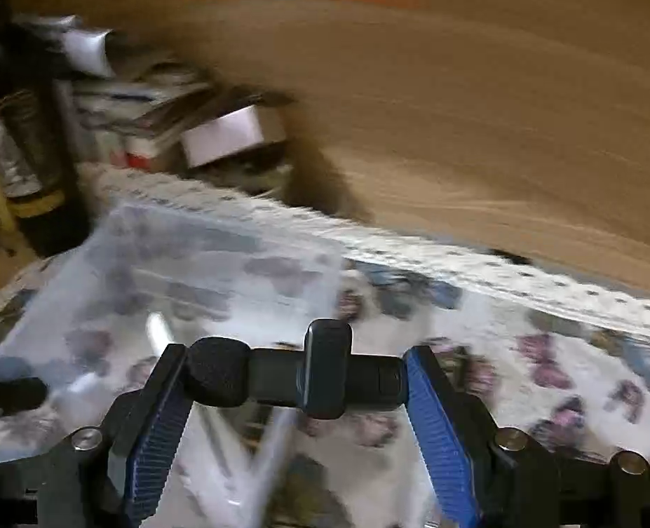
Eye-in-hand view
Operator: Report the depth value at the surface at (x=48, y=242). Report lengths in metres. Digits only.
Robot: 0.338
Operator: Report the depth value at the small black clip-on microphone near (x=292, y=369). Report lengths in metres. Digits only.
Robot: 0.111
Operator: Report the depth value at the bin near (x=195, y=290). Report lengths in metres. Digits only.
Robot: 0.321
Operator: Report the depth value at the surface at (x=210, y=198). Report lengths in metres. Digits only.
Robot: 0.351
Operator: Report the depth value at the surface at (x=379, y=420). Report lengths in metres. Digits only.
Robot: 0.254
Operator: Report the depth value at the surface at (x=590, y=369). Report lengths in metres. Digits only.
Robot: 0.283
